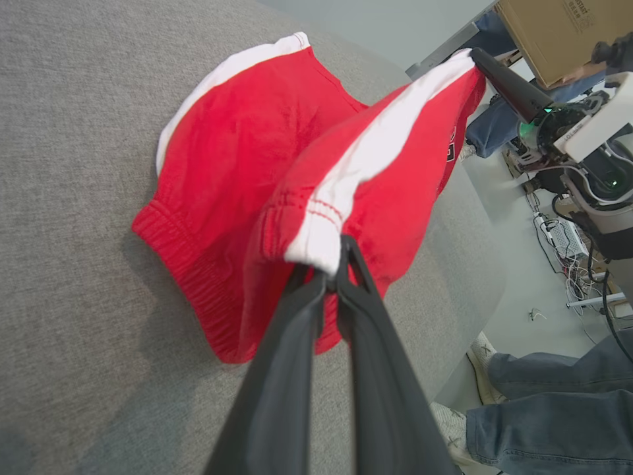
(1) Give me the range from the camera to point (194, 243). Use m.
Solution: ~0.169 meters
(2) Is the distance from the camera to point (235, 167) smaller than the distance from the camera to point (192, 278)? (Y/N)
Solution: N
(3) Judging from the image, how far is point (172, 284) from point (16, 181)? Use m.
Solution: ~0.081 meters
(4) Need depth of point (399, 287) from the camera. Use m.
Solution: ~0.310 meters
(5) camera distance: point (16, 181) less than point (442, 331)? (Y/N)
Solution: Y
